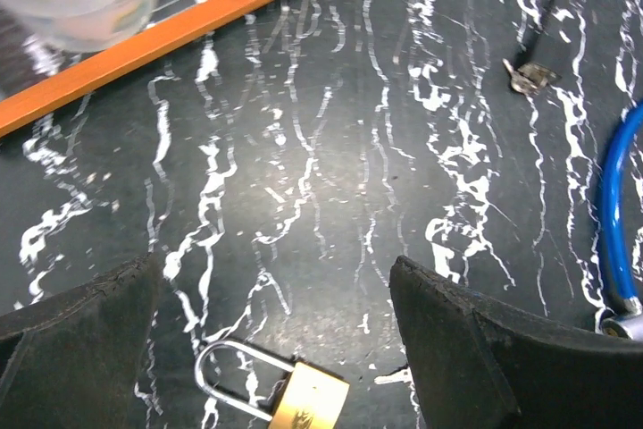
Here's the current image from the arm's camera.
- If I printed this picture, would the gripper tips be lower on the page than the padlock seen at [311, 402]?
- No.
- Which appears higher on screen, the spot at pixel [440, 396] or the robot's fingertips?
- In the picture, the robot's fingertips appear higher than the spot at pixel [440, 396].
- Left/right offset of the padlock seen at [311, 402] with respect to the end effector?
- Maybe 0.026 m right.
